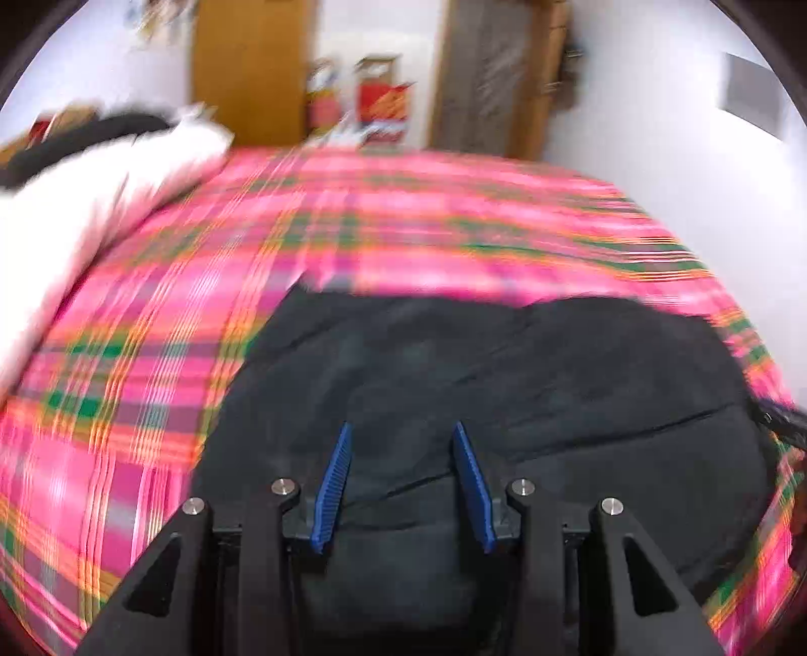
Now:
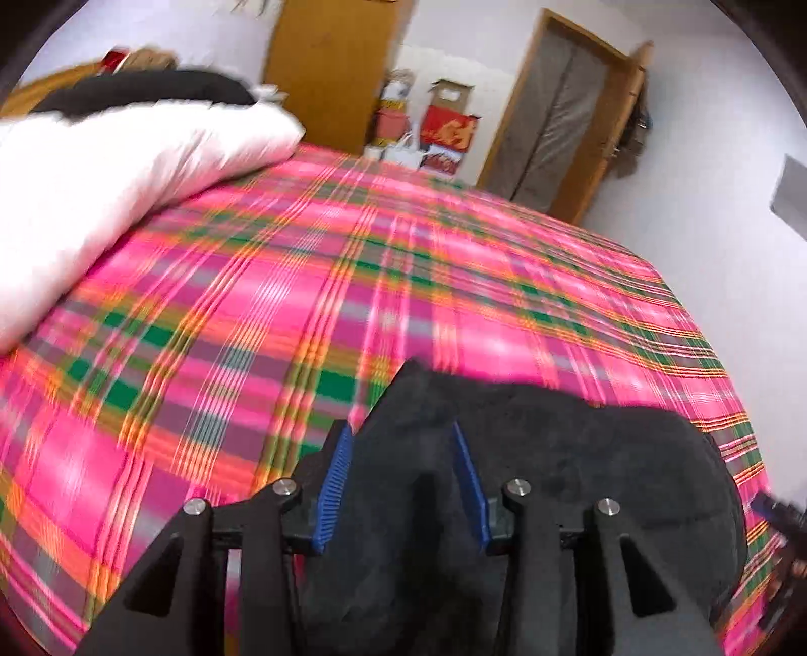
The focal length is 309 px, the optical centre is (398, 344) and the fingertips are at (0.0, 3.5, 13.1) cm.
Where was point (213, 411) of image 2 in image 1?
[158, 399]
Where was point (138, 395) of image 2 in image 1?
[101, 405]
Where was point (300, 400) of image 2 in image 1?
[229, 370]
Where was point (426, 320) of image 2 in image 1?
[354, 274]
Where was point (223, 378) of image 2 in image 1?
[165, 369]
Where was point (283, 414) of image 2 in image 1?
[214, 385]
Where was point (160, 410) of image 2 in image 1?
[117, 411]
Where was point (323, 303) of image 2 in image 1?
[250, 283]
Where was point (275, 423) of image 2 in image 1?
[208, 395]
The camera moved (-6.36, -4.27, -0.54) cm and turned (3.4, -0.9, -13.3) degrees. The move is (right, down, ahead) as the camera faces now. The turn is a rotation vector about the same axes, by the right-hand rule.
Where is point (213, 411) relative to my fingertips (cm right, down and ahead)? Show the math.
Same point in image 1: (158, 399)
Lens distortion: too large to triangulate
Depth ~ 21.4 cm
Right of the camera ~ -15.0 cm
Down from the camera ~ 5.4 cm
Offset = (right, down, depth) - fingertips = (-15.0, 5.4, 21.4) - (0.0, 3.5, 13.1) = (-15.0, 1.9, 8.3) cm
Between the fingers? no
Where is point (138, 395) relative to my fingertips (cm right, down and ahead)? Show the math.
Same point in image 1: (101, 405)
Lens distortion: too large to triangulate
Depth ~ 19.5 cm
Right of the camera ~ -22.6 cm
Down from the camera ~ 4.5 cm
Offset = (right, down, depth) - fingertips = (-22.6, 4.5, 19.5) - (0.0, 3.5, 13.1) = (-22.6, 1.0, 6.4) cm
Between the fingers? no
